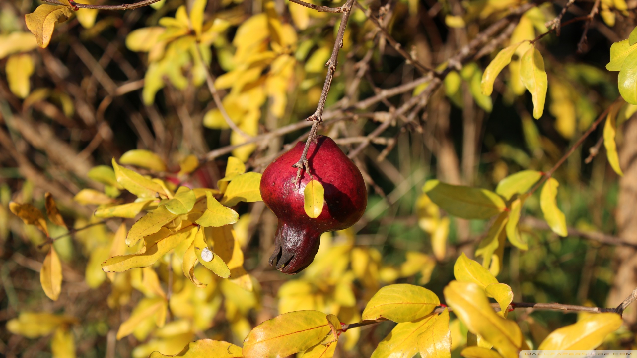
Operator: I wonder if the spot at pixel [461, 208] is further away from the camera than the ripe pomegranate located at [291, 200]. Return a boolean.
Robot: true
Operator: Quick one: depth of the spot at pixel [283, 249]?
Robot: 338 mm
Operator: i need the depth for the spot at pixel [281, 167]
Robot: 319 mm
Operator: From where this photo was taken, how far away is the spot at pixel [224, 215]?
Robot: 318 mm
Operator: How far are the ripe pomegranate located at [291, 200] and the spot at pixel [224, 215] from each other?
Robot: 38 mm
